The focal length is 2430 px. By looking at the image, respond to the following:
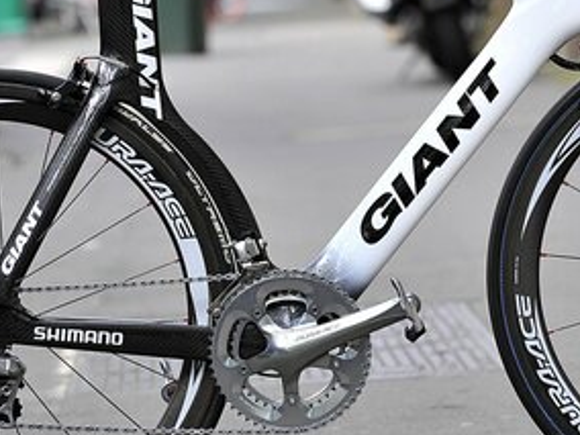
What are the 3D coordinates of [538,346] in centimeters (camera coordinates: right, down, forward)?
(44, 23, 428)

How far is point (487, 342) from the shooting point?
264 inches

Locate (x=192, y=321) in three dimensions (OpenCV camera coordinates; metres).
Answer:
(-0.17, 0.18, 4.24)

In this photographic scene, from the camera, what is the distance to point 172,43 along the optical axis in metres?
24.2

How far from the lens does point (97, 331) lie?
431cm

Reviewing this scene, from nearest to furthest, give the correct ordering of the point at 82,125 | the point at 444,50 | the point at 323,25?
the point at 82,125 < the point at 444,50 < the point at 323,25

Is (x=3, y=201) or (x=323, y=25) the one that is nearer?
(x=3, y=201)

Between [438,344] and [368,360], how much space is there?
98.3 inches

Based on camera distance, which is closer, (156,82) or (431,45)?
(156,82)

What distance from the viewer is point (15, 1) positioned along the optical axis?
3077 cm

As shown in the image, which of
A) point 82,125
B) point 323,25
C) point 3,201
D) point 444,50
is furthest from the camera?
point 323,25

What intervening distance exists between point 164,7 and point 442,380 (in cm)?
1827

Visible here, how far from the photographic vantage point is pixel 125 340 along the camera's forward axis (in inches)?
169

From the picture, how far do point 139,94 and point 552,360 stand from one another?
86cm

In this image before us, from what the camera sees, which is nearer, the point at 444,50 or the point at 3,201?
the point at 3,201

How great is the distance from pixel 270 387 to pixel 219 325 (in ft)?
0.62

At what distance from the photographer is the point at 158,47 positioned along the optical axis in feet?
13.9

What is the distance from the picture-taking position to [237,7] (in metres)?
37.7

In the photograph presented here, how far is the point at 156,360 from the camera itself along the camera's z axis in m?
4.38

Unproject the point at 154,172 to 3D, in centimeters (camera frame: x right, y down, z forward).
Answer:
(-23, -8, 417)

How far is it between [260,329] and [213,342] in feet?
0.28

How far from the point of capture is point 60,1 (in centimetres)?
3366

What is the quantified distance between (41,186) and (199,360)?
405mm
